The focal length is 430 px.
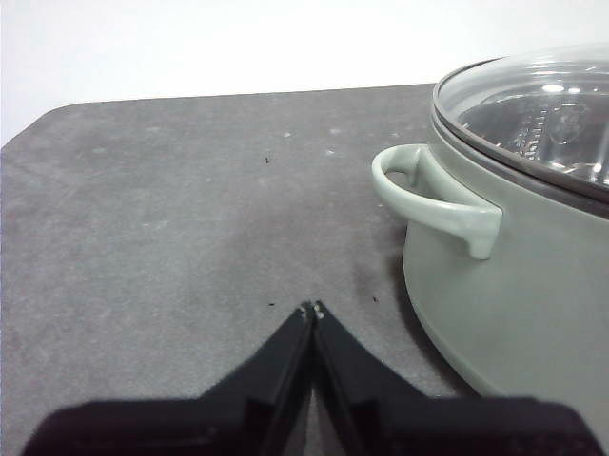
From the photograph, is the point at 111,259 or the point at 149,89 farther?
the point at 149,89

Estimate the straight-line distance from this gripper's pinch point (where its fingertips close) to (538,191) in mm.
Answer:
98

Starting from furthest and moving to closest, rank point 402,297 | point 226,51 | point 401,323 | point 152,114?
point 226,51
point 152,114
point 402,297
point 401,323

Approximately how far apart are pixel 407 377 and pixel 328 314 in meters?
0.16

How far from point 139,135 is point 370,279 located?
416 mm

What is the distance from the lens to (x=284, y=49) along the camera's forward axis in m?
0.72

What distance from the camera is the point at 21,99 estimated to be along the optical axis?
0.72m

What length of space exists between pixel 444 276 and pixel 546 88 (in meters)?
0.17

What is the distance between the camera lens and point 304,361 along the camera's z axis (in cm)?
10.6

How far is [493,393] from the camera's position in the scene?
8.42 inches

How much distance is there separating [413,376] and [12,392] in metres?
0.23

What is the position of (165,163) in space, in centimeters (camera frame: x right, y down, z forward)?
(-17.2, -7.6, 50.9)

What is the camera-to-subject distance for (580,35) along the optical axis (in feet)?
2.49

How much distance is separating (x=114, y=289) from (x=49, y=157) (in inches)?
12.05

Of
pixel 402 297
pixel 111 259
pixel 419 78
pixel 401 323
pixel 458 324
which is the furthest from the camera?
pixel 419 78

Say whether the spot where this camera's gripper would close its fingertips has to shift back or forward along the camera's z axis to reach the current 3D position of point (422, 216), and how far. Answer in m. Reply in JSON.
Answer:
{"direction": "forward", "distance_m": 0.054}

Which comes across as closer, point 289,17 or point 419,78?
point 289,17

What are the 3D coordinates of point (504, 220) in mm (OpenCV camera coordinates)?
(80, -3, 179)

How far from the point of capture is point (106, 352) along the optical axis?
0.27 meters

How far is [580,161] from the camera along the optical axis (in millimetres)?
302

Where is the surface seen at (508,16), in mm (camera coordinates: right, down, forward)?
(330, -357, 728)

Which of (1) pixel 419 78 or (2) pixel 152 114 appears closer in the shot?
(2) pixel 152 114

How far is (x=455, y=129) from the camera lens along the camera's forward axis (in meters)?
0.20

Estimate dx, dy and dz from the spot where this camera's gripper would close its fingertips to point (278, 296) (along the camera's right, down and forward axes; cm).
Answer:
(-2.4, 2.3, 17.9)

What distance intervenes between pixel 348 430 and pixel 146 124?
2.066 ft

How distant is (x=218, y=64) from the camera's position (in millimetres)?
723

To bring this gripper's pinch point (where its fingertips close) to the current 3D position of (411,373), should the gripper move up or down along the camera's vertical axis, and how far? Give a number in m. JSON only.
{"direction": "down", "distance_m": 0.059}
